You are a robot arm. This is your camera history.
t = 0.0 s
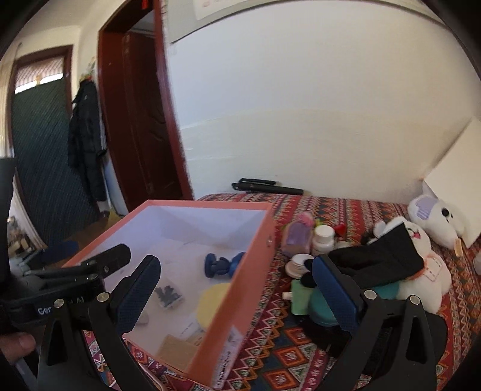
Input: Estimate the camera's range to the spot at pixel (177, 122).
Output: approx. 33.7 inches
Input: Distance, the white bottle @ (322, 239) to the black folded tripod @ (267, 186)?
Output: approx. 17.7 inches
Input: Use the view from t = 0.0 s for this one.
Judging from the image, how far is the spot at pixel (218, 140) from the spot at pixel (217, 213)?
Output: approx. 20.1 inches
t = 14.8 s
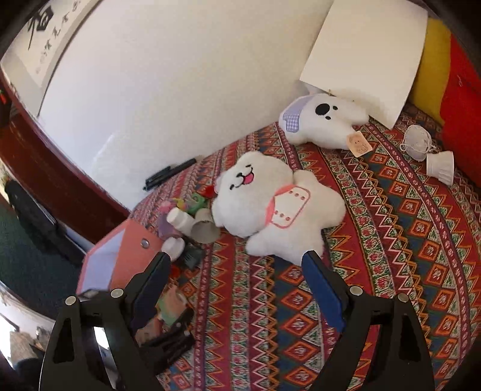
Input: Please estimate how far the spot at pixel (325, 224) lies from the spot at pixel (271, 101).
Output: approx. 18.8 inches
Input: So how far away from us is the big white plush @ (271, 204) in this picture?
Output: approx. 10.3 inches
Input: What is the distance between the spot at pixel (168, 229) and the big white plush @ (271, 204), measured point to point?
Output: approx. 10.4 inches
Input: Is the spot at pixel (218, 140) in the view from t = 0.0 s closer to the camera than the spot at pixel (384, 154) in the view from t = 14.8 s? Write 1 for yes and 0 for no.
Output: 0
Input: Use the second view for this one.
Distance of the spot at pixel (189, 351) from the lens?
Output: approx. 9.5 inches
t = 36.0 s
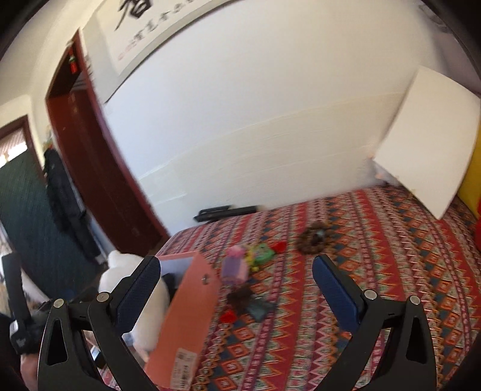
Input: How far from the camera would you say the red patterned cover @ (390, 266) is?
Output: approx. 10.4 inches
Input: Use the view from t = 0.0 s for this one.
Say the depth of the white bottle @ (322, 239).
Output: approx. 12.4 inches
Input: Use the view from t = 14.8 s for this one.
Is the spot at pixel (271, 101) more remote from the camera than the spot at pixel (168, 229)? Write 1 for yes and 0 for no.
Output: 1
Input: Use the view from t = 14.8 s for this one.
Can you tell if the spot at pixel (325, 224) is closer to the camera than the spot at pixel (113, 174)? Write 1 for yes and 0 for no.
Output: 1
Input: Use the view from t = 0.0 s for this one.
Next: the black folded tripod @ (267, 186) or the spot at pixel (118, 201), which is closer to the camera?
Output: the black folded tripod @ (267, 186)
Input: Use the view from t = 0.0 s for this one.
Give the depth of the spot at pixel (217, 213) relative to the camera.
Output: approx. 15.2 inches
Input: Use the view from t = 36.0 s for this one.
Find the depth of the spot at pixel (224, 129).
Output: approx. 25.7 inches
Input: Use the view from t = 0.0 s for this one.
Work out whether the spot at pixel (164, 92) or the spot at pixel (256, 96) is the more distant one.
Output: the spot at pixel (164, 92)
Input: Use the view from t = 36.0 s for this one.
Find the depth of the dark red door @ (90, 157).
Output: approx. 52.4 inches
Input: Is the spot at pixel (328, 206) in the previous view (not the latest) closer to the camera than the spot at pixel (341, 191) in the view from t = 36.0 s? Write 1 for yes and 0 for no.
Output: 1
